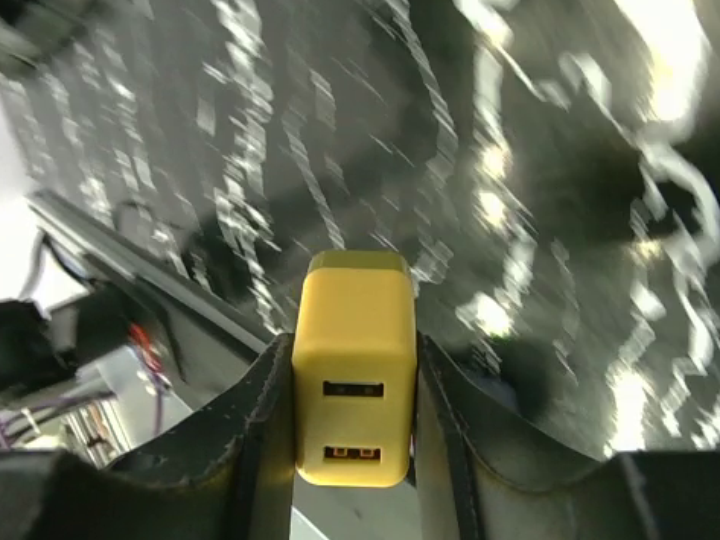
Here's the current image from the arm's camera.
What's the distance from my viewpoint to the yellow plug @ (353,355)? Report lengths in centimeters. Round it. The camera is 12 cm from the yellow plug @ (353,355).
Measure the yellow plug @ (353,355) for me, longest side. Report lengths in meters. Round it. Estimated 0.05 m.
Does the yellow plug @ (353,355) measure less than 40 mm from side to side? yep
